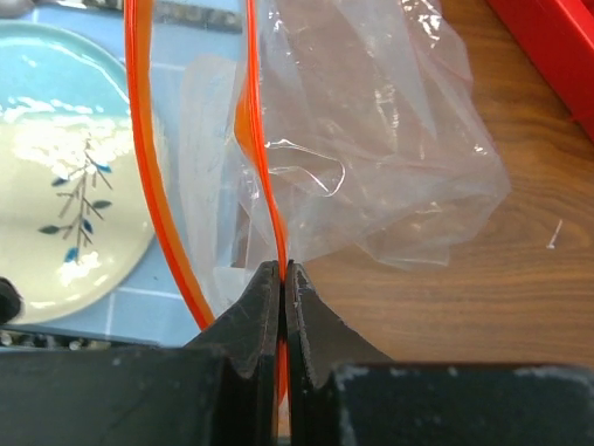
Q: From the camera, how far is the surface at (206, 333)? Tell me briefly.
A: Close to 8.9 centimetres.
Q: Estimate the distance from the camera to the surface at (35, 26). Tell me briefly.
A: That's 31.2 centimetres.
Q: distance from camera to the surface at (545, 96)? Tell me briefly.
A: Around 35.7 centimetres.
Q: How far is the surface at (235, 333) from me, looking through this camera? Tell me briefly.
A: The depth is 8.9 centimetres.
Q: which one is more distant the surface at (504, 93) or the surface at (278, 139)
Tell me briefly.
A: Probably the surface at (504, 93).
